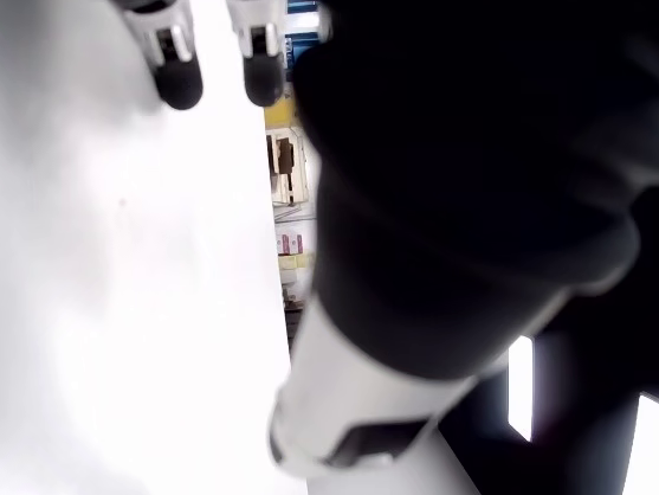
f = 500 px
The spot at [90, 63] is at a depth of 7 centimetres.
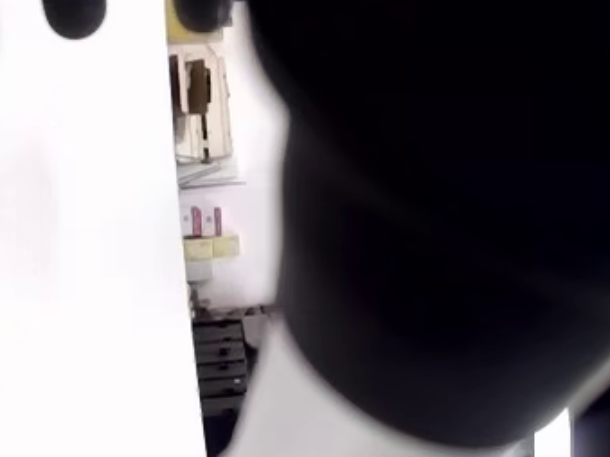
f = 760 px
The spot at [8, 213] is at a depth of 11 centimetres.
